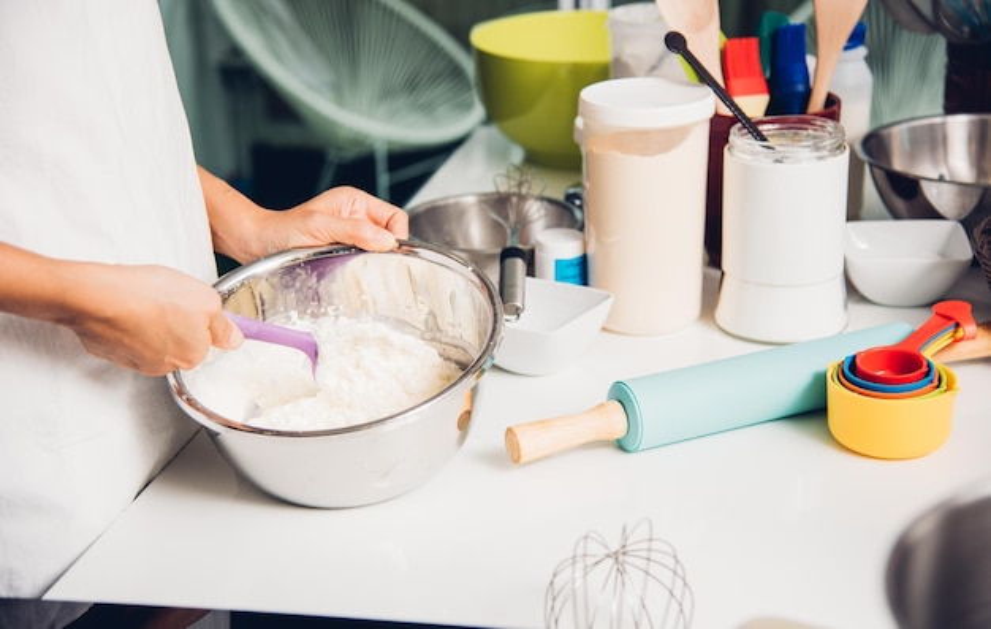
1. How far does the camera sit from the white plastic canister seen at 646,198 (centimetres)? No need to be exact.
138cm.
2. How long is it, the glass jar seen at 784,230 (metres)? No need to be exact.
0.18m.
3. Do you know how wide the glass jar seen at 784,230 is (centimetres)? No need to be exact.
10cm.
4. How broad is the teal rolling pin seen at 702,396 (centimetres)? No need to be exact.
5cm.
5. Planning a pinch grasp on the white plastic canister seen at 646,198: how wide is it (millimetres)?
94mm.
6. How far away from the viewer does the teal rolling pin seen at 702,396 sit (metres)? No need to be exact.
1.26m.
